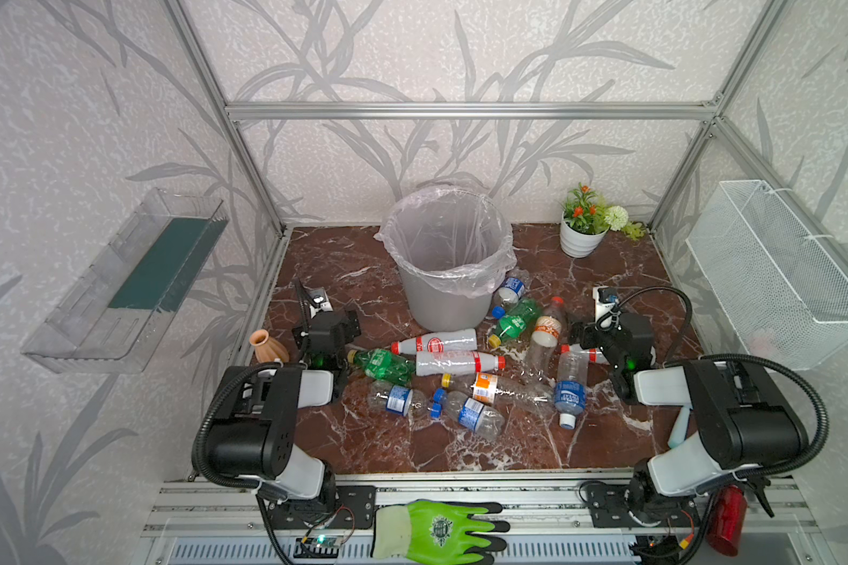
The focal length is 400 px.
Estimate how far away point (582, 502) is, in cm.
75.5
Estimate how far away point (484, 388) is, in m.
0.84
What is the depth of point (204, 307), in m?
0.92
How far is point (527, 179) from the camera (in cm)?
115.1
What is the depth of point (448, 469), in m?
0.80
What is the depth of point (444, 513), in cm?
73.0
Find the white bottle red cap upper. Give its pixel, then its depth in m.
(466, 339), 0.917 m
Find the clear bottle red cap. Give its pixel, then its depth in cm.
(547, 332), 93.3 cm
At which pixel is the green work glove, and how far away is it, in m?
(425, 532), 0.714 m
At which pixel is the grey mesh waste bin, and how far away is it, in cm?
(431, 303), 91.8 cm
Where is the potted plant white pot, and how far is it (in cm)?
(575, 244), 109.4 cm
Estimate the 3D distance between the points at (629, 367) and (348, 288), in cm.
71.7
